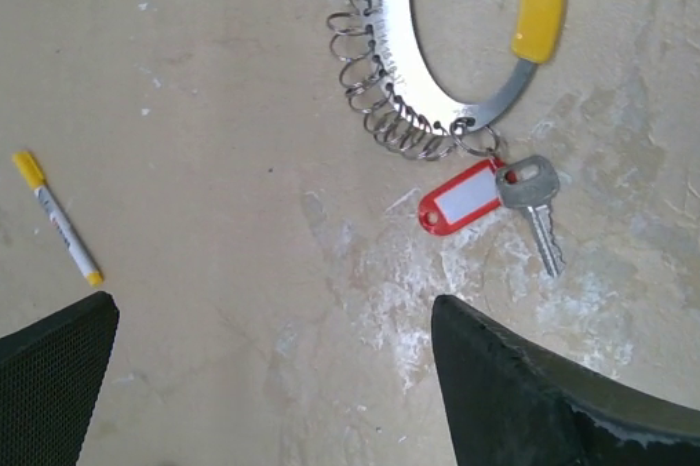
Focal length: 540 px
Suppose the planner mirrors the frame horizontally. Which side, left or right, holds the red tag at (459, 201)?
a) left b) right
a)
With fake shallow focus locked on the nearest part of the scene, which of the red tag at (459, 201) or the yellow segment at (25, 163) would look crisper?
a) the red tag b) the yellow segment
a)
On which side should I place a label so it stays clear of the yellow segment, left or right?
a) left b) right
b)
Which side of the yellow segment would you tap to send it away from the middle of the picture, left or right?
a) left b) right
b)
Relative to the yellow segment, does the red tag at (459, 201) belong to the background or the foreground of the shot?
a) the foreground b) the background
a)
